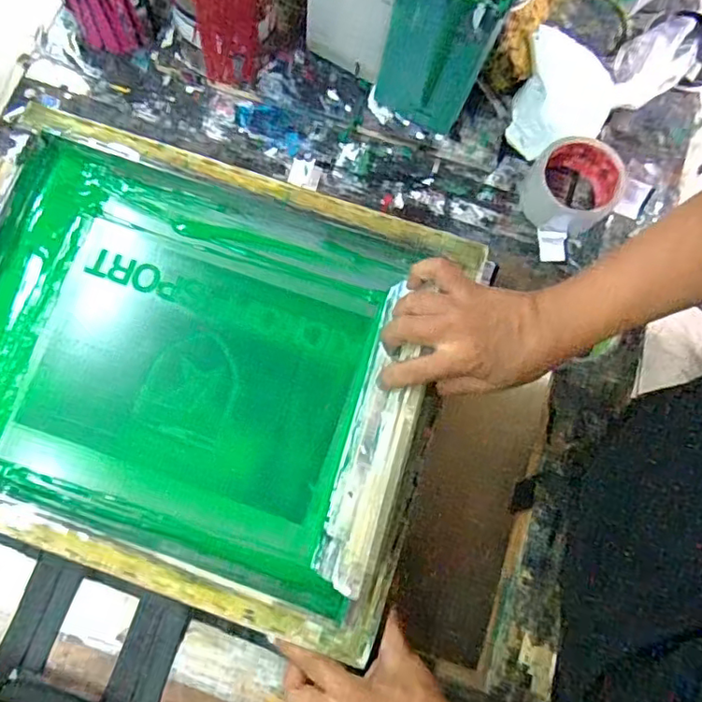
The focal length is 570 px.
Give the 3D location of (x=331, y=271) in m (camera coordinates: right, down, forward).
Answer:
(-0.023, -0.084, 0.598)

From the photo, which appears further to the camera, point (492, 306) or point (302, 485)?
point (302, 485)

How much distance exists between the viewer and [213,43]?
56.8 centimetres

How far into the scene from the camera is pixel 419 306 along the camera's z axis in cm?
46.2

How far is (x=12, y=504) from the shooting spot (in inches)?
19.26

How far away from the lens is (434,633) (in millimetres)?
557

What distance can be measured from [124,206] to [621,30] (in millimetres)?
607

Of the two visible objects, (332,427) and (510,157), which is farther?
(510,157)

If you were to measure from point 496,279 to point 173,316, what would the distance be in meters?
0.351

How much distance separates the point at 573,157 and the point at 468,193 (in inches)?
4.52

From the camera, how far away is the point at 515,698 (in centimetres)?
54.3

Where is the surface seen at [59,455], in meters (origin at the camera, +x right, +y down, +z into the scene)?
(-0.288, 0.103, 0.539)

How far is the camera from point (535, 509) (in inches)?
22.73

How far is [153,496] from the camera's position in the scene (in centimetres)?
53.8

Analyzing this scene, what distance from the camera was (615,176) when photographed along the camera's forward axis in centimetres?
62.4

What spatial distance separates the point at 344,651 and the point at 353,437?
0.177m

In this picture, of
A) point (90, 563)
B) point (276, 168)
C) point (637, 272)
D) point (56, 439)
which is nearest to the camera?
point (637, 272)

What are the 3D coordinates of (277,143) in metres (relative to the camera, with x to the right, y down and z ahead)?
(-0.085, -0.235, 0.632)

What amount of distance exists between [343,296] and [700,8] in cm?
58.3

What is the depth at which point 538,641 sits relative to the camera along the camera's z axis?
0.553 m

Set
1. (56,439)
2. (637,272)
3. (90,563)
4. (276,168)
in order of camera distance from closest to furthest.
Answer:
(637,272), (90,563), (56,439), (276,168)

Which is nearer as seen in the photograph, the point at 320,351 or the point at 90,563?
the point at 90,563

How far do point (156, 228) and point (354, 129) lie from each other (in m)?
0.247
